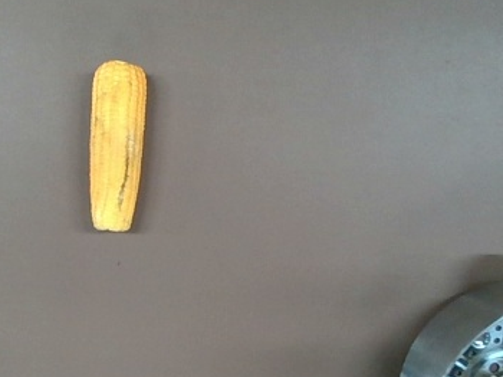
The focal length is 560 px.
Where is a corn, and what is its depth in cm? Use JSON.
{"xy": [117, 147], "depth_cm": 50.4}
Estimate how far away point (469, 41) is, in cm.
53.6
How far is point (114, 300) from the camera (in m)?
0.578
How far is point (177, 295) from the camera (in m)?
0.578
